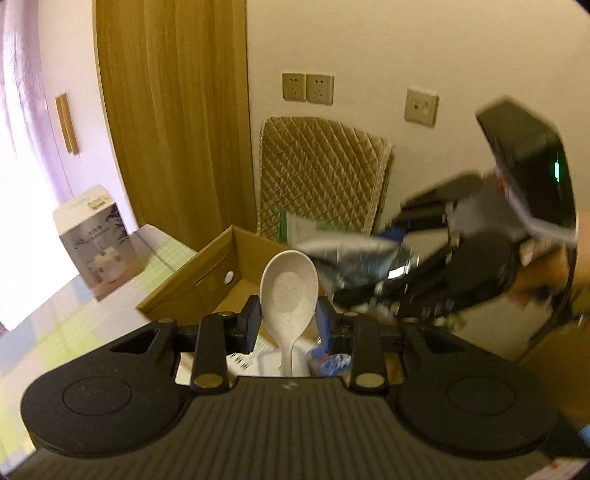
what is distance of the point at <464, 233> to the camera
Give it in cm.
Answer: 15.7 cm
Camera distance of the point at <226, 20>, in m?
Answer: 0.625 m
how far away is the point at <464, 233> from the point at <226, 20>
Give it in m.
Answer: 0.848 m
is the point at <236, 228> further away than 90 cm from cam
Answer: no
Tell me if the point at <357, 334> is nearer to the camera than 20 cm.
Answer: yes
